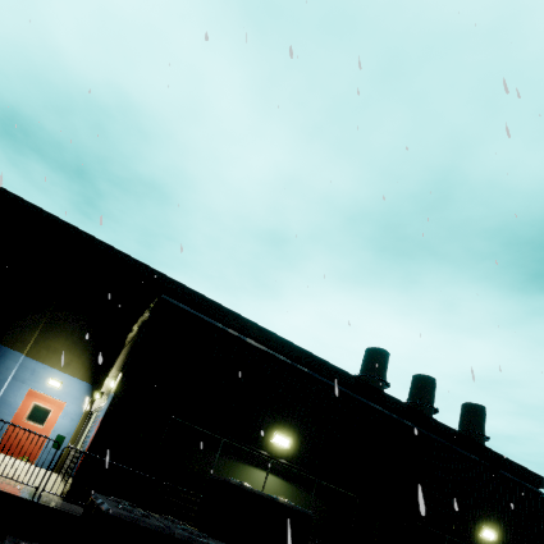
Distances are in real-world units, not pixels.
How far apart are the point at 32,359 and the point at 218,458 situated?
9874 mm

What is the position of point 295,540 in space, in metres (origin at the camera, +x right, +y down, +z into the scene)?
(0.42, 5.02, 7.09)

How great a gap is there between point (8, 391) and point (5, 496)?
10117mm

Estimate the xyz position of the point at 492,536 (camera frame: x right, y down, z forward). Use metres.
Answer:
(6.94, 8.50, 12.74)

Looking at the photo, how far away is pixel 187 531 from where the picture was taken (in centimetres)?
575

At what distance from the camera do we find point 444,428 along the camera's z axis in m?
23.6

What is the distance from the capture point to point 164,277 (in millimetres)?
18450

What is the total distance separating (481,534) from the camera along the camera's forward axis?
12680mm

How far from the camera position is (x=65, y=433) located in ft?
48.3

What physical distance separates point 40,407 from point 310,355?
12.6m

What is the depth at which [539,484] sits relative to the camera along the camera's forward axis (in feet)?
84.7

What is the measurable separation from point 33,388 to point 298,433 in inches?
423

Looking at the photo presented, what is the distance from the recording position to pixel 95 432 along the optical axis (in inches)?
329

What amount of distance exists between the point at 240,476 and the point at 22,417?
9.84 m

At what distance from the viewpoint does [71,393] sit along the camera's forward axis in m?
15.3

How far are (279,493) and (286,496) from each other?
0.20m

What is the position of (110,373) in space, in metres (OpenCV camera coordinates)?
(-6.48, 4.13, 15.46)

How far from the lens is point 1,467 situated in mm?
9093
